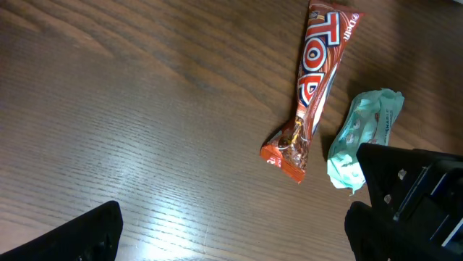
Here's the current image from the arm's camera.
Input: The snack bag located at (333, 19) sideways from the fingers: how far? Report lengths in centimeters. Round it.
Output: 9 centimeters right
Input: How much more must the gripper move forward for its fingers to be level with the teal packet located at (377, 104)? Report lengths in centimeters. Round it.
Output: approximately 16 centimeters
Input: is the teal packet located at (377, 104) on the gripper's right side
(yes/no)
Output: yes
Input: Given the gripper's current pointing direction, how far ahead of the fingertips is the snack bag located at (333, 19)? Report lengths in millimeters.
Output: approximately 167 millimeters
